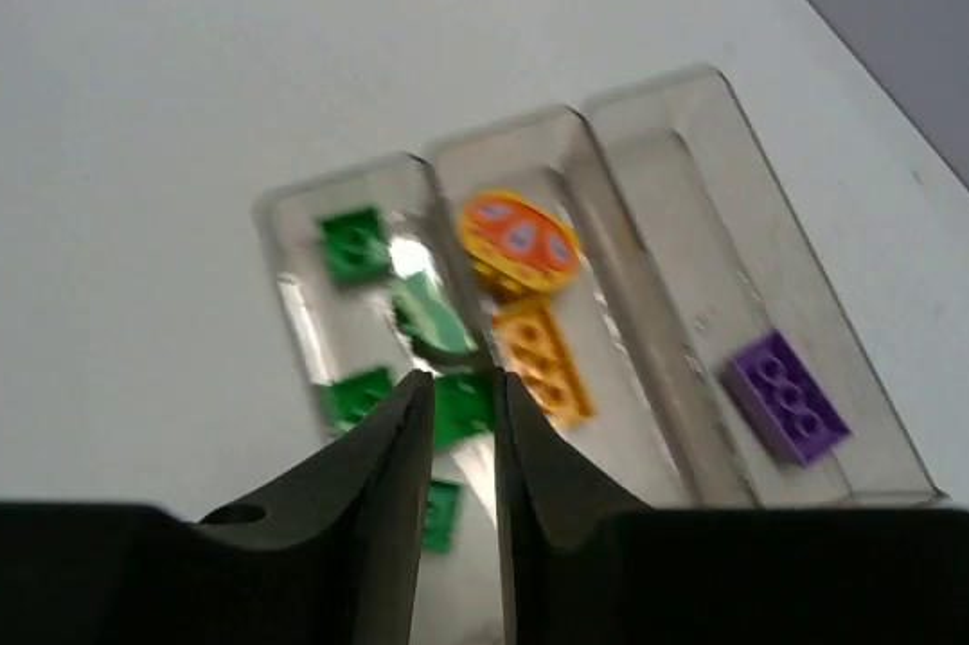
Trimming the image upward from its lower edge, which of the small green brick near column 355, row 241 or the purple brick near column 773, row 388 is the last to be trimmed off?
The small green brick

To wedge a folded napkin into the gap between the purple brick near column 773, row 388 and the small green brick near column 355, row 241, which side of the purple brick near column 773, row 388 should it go against, from the camera's view: left or right?
Left

If a detector's box for the purple brick near column 773, row 388 landed squarely on the small green brick near column 355, row 241, is the box displaced to the left or right of where it belongs?
Left

